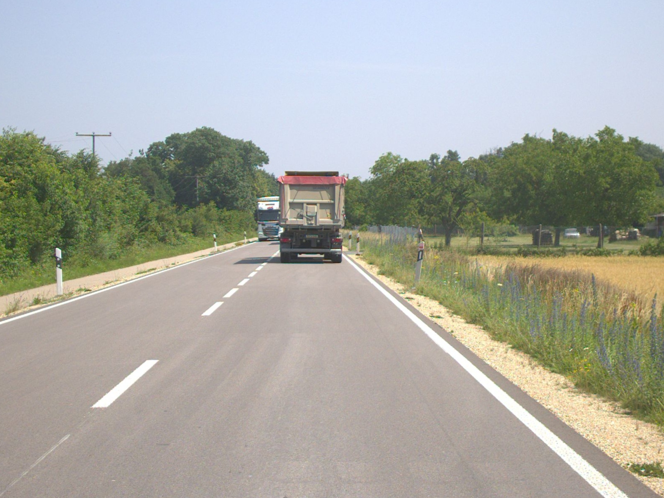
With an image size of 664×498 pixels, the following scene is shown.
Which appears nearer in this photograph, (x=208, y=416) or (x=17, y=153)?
(x=208, y=416)

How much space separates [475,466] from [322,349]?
27.5ft

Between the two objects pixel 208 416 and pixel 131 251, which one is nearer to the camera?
pixel 208 416

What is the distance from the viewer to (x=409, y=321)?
74.7 feet

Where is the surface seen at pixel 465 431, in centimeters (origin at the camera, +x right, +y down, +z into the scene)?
(99, 134, 1072)

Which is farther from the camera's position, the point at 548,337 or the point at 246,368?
the point at 548,337

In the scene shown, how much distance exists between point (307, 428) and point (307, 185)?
148 feet

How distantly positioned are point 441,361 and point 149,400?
15.1 feet

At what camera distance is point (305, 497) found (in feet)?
26.8

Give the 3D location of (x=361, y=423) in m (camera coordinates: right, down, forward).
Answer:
(0.23, 1.33, 11.16)

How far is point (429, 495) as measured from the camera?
828cm

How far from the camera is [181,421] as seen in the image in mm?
11161

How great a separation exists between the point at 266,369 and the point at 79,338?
17.4ft

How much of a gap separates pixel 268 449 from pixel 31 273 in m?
38.5

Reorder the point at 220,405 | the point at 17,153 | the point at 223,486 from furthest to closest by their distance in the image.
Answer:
the point at 17,153, the point at 220,405, the point at 223,486

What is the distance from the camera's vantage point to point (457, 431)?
10.8 metres

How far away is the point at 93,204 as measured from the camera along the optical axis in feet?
183

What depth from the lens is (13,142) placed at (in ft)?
225

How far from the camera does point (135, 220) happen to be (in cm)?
7536

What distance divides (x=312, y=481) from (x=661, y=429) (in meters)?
4.04

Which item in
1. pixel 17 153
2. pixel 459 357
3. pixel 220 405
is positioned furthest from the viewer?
pixel 17 153

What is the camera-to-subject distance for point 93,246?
60.3 m

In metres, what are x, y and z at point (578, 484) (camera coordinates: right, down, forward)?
(1.46, 1.39, 8.60)
